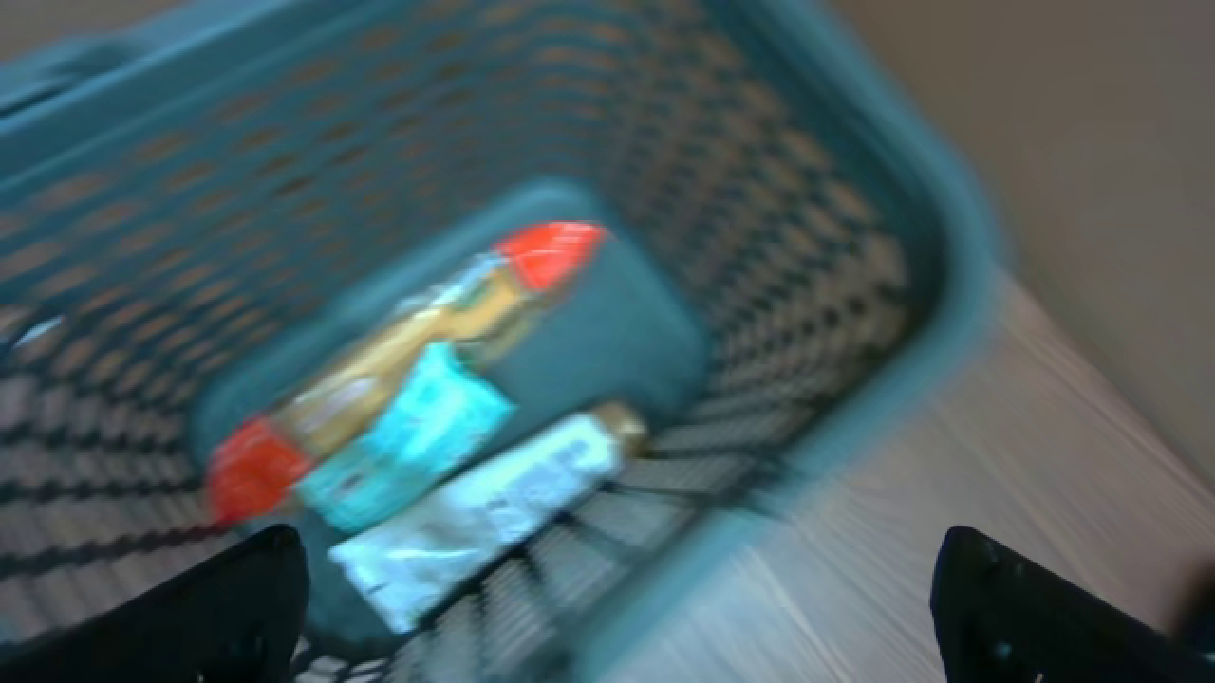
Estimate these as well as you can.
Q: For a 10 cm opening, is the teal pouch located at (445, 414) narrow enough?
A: yes
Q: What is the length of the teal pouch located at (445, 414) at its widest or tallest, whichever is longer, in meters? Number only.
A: 0.131
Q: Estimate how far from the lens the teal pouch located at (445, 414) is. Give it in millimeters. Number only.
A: 420
